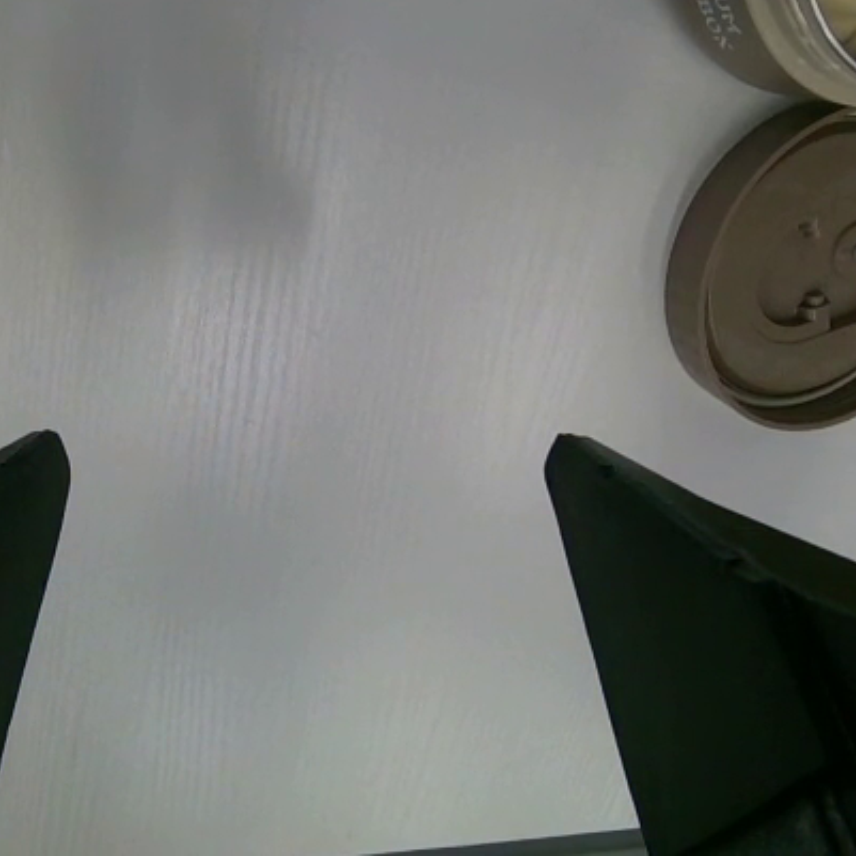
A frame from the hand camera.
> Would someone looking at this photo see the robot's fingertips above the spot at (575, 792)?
Yes
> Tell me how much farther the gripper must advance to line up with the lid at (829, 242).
13.8cm
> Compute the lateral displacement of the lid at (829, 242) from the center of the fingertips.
Right 18.0cm
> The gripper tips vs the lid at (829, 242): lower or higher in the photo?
Lower
